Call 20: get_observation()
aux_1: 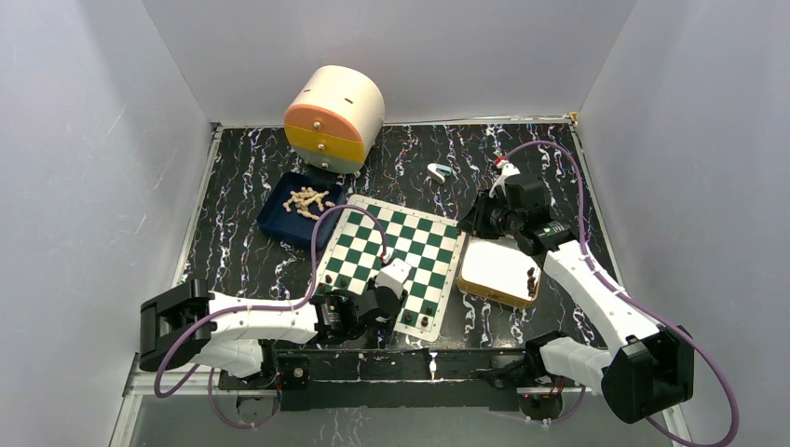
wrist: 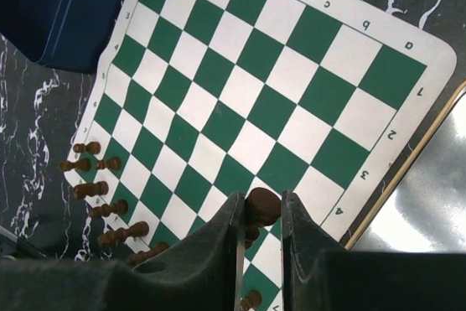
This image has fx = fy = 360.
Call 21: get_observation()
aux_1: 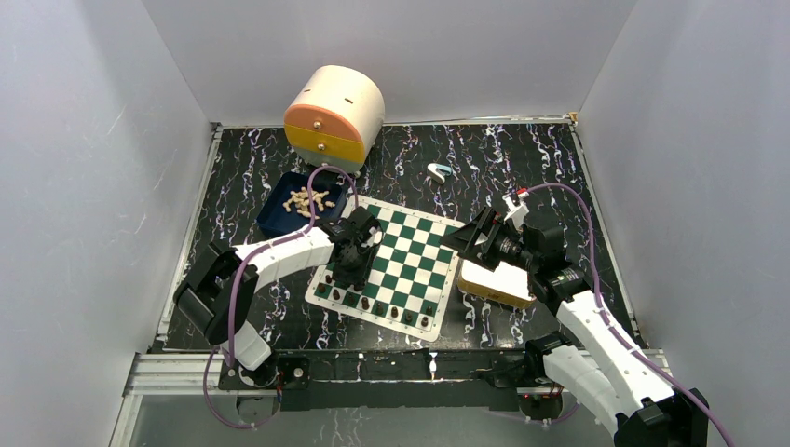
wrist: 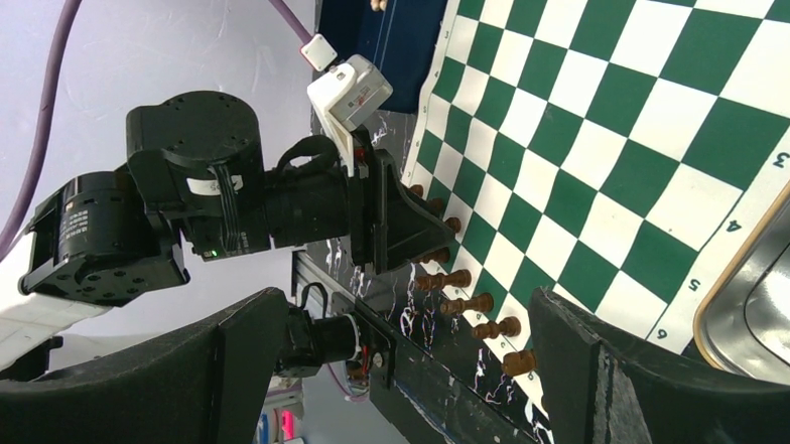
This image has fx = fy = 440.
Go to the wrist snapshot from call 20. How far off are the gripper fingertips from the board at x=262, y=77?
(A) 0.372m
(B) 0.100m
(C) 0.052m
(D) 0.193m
D
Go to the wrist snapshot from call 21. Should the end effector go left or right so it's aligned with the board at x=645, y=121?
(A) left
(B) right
B
